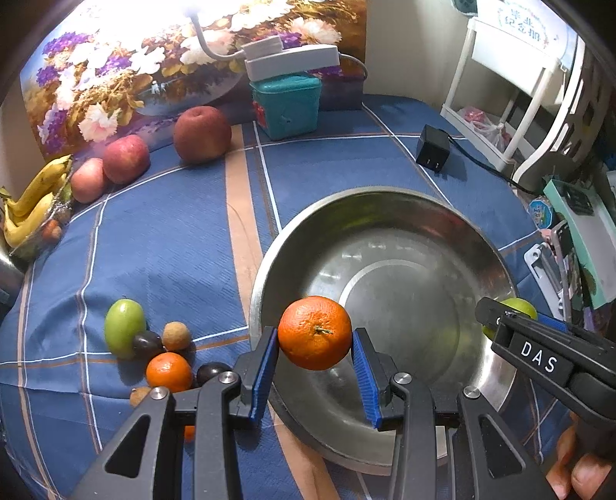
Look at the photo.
The arm nudges the orange at 315,337 directly toward the brown fruit at 176,335. In which image direction does the orange at 315,337 move, left or right? Answer: left
From the camera's view, the space between the orange at 315,337 and the green fruit at 125,320 lies on which side of the orange at 315,337, left or right? Answer: left
Would nudging the camera leftward bring the green fruit at 125,320 closer to the middle of the view? Answer: yes
If the hand sits mid-frame, which side of it, right or left, has more room to spare because of the brown fruit at 176,335? Answer: right
